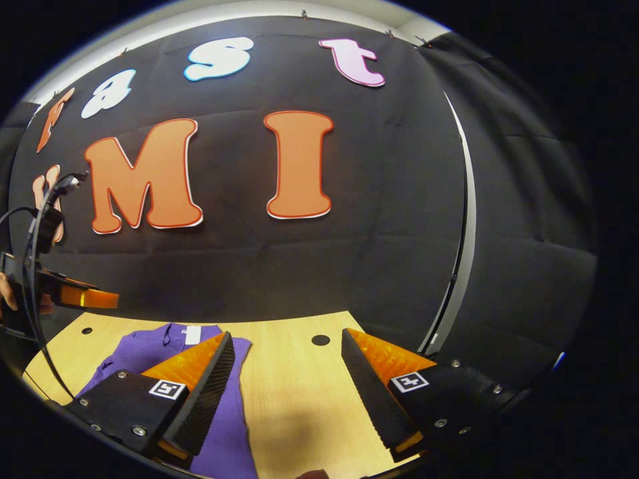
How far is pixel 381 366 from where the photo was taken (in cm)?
9.0

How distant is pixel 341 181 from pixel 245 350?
1.842 feet

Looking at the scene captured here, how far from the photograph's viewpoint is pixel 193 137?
362 mm

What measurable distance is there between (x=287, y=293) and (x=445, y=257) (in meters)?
0.568

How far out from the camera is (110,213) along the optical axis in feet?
1.107

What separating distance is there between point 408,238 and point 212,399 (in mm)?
648

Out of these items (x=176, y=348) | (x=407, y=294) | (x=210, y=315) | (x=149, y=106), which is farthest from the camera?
(x=407, y=294)

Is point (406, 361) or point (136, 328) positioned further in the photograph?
point (136, 328)

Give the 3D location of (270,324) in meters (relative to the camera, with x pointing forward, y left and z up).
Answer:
(0.634, 0.151, -0.320)

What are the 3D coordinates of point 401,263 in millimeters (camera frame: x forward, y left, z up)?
(644, -266, -85)

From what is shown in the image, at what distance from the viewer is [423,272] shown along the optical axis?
2.182 ft

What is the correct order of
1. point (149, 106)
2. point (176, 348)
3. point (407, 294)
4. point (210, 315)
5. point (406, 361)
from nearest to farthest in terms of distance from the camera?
point (406, 361), point (149, 106), point (176, 348), point (210, 315), point (407, 294)

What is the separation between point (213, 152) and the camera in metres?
0.393

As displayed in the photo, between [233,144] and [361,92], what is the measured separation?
1.264 feet

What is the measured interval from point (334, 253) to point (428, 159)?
0.445m

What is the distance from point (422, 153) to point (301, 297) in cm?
63.0

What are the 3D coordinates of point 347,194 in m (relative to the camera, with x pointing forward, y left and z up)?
(0.533, -0.074, 0.129)

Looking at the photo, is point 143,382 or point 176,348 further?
point 176,348

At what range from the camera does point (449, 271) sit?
2.246 feet

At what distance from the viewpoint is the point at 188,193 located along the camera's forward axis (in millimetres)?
404

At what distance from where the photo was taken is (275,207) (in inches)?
19.23

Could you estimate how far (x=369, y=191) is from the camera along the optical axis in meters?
0.547

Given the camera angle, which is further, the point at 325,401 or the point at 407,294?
the point at 407,294
